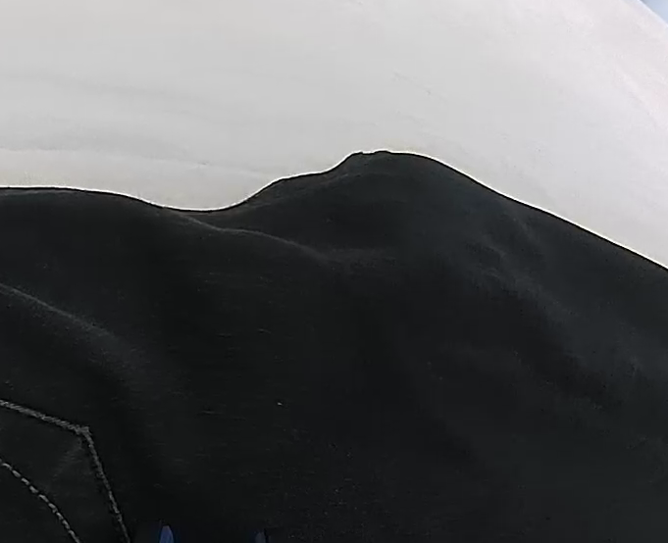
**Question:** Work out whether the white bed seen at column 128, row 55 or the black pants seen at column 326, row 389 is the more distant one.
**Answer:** The white bed.

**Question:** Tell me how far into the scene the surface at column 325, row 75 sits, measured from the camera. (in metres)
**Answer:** About 0.293 m.

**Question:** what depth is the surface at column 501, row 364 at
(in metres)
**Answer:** About 0.167 m.

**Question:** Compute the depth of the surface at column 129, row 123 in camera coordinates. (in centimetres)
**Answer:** About 22.2 cm.

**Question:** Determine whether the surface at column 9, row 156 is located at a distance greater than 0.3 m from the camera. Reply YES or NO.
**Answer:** NO.

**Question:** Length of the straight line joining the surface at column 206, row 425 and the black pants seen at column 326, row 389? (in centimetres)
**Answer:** About 3.0 cm.

